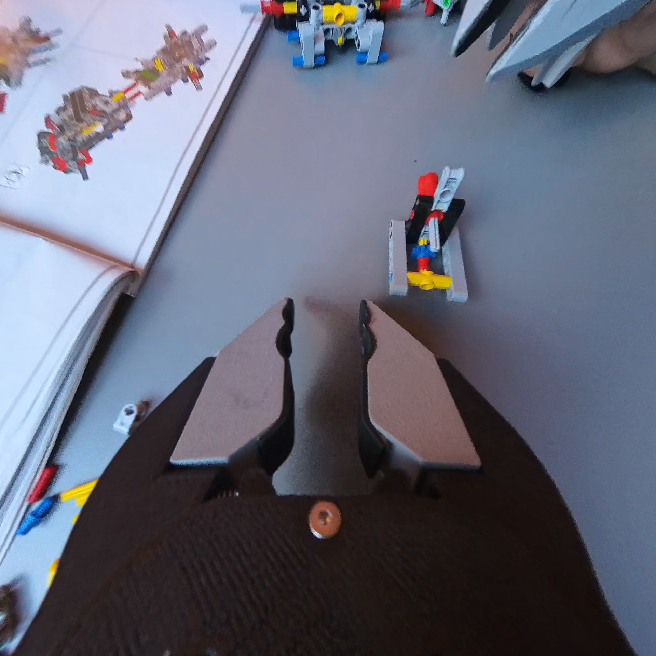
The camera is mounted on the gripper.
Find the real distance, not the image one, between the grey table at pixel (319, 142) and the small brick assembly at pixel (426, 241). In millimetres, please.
105mm
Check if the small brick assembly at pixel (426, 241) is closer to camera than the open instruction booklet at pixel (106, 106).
yes
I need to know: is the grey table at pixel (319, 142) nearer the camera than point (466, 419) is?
no
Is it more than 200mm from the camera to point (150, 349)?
no
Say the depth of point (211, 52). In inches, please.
8.0in
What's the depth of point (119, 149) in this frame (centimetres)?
17.9cm
